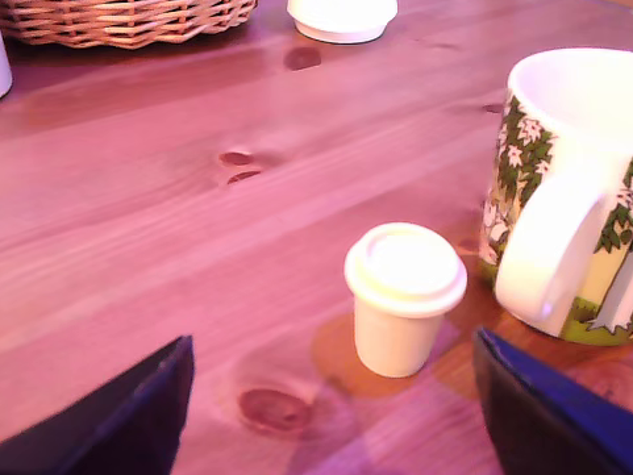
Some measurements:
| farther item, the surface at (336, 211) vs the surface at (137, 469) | the surface at (336, 211) |
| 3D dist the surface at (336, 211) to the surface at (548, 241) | 0.12 m |
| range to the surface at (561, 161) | 0.18 m |
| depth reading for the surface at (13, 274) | 0.22 m |
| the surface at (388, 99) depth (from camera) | 0.36 m |
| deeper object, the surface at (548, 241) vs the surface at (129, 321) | the surface at (129, 321) |
